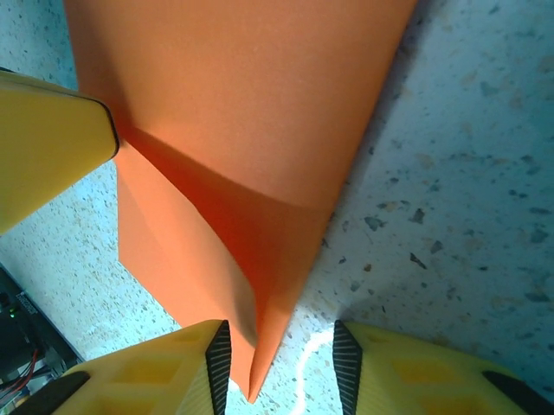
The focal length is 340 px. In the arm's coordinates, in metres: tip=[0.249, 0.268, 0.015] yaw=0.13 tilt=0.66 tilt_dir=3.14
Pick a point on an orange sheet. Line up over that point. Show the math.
Orange sheet: at (241, 99)
Going straight down, the gripper lands at: (303, 317)
Error right in the image ≈ -0.014 m
Error up in the image ≈ 0.061 m
Image right, in the arm's axes = (cos(yaw), sin(yaw)) = (cos(0.13), sin(0.13)) = (0.992, 0.130)
Image up, in the arm's axes = (-sin(yaw), cos(yaw)) = (-0.130, 0.992)
Move = error right * image right + error up * image up = -0.014 * (0.992, 0.130) + 0.061 * (-0.130, 0.992) = (-0.022, 0.059) m
Goal = tip + move = (0.249, 0.268) + (-0.022, 0.059) = (0.227, 0.327) m
Length of the move = sqrt((-0.022)^2 + 0.059^2) = 0.063 m
Lined up before the move (within 0.02 m)? 0.063 >= 0.02, so no
